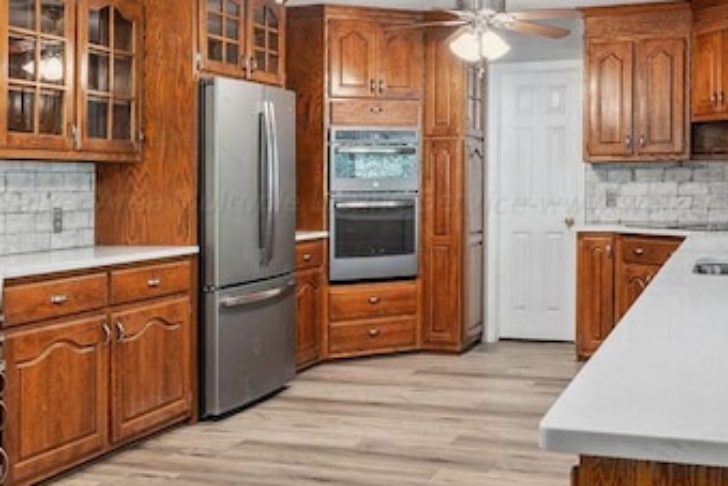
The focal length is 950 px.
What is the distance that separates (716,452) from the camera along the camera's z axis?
3.59 ft

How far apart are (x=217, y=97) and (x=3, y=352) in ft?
5.55

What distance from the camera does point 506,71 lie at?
268 inches

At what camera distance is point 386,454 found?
4079mm

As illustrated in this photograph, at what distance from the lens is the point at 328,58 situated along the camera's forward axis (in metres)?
5.97

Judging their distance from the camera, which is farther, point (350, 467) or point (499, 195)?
point (499, 195)

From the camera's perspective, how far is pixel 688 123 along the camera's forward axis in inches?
230

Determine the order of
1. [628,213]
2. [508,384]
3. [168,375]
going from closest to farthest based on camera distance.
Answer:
[168,375]
[508,384]
[628,213]

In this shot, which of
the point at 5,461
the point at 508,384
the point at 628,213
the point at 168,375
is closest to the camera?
the point at 5,461

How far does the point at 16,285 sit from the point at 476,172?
12.1 feet

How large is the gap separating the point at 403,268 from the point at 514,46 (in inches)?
72.3

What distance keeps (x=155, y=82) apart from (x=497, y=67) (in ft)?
9.56

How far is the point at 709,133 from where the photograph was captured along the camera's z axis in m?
5.99

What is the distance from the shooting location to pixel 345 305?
606cm

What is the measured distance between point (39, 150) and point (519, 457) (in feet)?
7.85

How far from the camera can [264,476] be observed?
3.82 meters

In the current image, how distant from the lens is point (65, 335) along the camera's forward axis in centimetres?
380

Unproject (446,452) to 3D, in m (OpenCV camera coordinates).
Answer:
(0.36, 0.90, 4.09)

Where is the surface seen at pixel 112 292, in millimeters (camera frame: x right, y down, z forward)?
(-1056, 205, 4082)

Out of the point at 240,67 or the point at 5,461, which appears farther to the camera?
the point at 240,67

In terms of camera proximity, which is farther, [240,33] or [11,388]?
[240,33]

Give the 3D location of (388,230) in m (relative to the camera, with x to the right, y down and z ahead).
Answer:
(0.16, -0.08, 6.14)

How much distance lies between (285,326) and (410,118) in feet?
5.70
